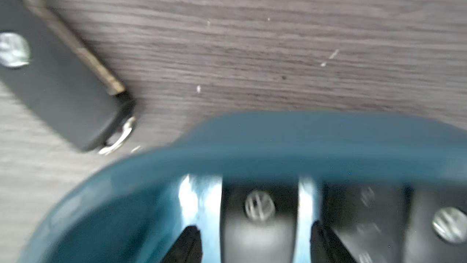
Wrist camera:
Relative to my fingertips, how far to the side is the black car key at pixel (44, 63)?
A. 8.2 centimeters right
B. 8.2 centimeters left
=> B
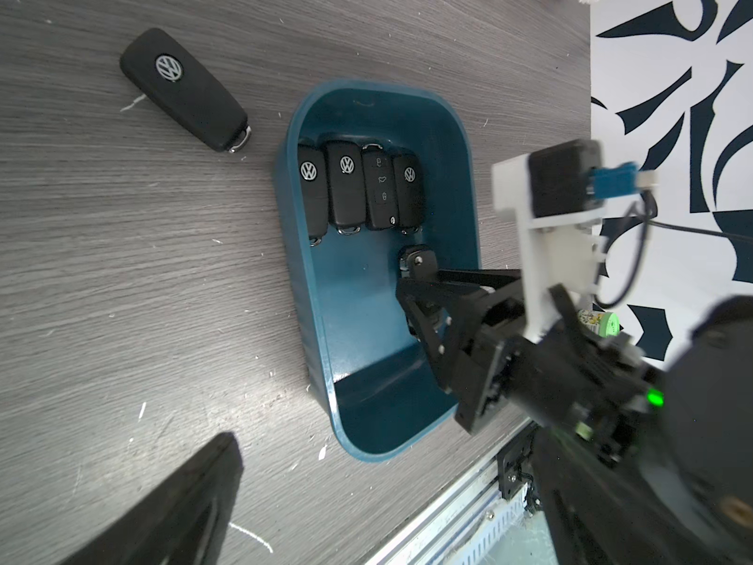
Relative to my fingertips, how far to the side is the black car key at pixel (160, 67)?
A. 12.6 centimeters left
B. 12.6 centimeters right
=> A
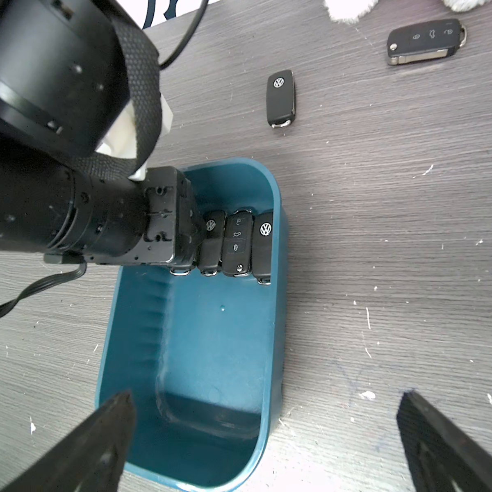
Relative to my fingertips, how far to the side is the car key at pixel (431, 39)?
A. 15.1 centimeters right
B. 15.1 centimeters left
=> A
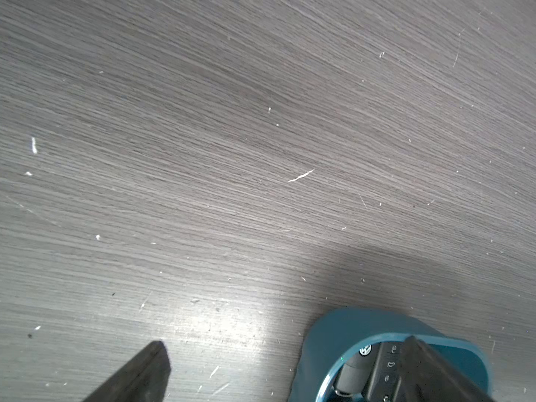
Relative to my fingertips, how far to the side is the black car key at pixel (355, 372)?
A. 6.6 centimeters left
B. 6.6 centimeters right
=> B
